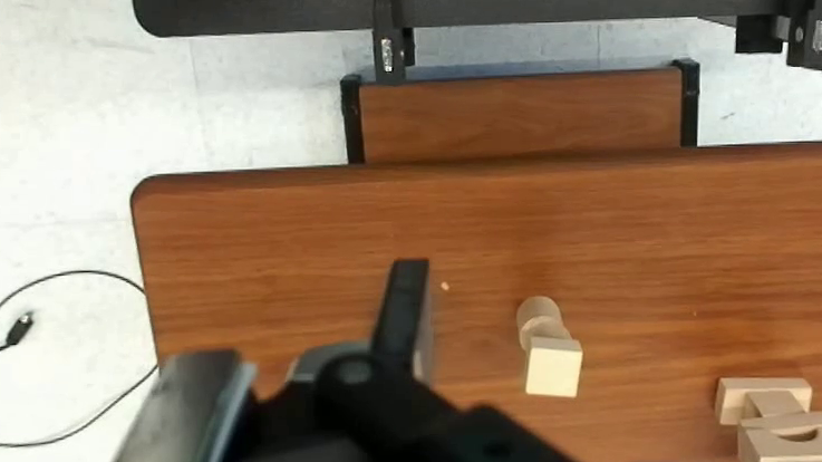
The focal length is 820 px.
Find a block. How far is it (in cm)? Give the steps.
Position in the image: (555, 354)
Edge pixels: (550, 395), (556, 338)
Apparent size = sqrt((556 - 550)^2 + (395 - 338)^2) = 57 px
Physical size ≈ 3.3 cm
Distance = focal length * physical size / apparent size = 820 * 3.3 / 57 = 47.5 cm
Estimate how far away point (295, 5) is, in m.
0.510
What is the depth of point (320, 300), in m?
0.533
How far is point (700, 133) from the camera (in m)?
1.317
